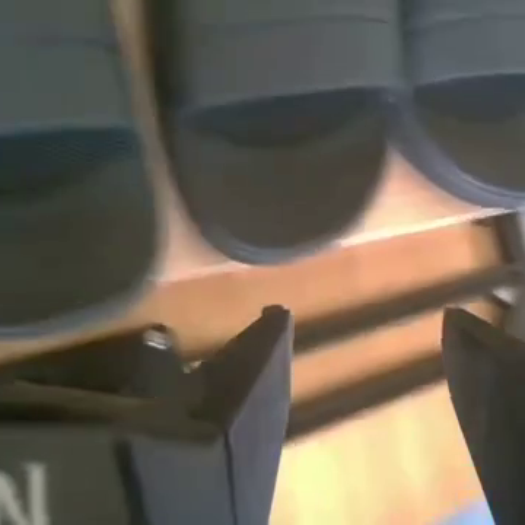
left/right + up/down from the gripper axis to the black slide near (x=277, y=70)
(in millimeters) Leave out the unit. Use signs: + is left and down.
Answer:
(+23, -59)
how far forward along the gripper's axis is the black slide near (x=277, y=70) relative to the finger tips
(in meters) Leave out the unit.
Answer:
0.069
